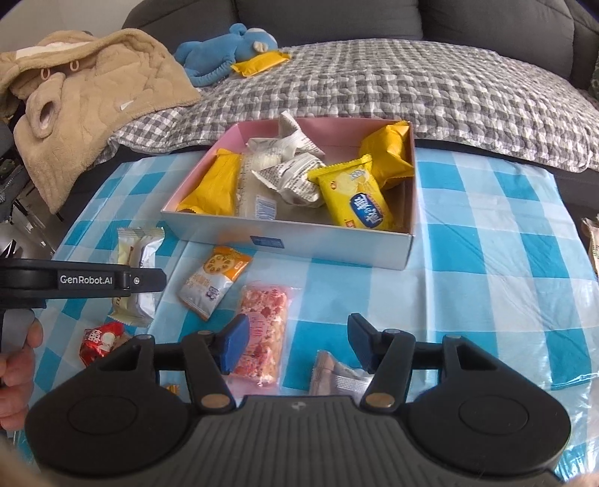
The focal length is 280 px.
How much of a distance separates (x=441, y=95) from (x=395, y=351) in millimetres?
393

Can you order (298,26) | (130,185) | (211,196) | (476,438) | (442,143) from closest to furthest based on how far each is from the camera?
1. (476,438)
2. (211,196)
3. (442,143)
4. (130,185)
5. (298,26)

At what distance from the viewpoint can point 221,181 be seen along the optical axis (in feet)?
0.955

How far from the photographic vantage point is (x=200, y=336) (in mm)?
90

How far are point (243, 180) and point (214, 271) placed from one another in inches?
4.08

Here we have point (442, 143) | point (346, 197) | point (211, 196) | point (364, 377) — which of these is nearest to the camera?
point (364, 377)

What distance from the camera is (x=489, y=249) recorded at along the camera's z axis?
22.4 centimetres

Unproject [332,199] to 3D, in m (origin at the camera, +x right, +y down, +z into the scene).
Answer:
(0.031, -0.049, 0.244)

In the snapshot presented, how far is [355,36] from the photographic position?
2.001ft

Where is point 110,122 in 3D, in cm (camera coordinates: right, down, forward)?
(-45.4, -32.3, 50.9)

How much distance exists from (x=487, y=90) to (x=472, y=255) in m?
0.299

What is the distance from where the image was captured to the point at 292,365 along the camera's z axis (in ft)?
0.649

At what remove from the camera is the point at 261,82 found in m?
0.440

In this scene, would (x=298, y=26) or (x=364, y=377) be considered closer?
(x=364, y=377)

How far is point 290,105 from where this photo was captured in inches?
15.16

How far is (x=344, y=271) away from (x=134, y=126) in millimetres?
542

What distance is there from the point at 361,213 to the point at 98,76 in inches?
34.79

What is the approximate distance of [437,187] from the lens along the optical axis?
0.937 ft

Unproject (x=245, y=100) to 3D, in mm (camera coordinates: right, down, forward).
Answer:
(-88, -262, 415)

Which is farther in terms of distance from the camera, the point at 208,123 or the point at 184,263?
the point at 208,123

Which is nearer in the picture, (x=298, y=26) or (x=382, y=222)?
(x=382, y=222)

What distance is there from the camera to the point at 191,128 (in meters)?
0.435

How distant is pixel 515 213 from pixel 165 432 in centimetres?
35.0
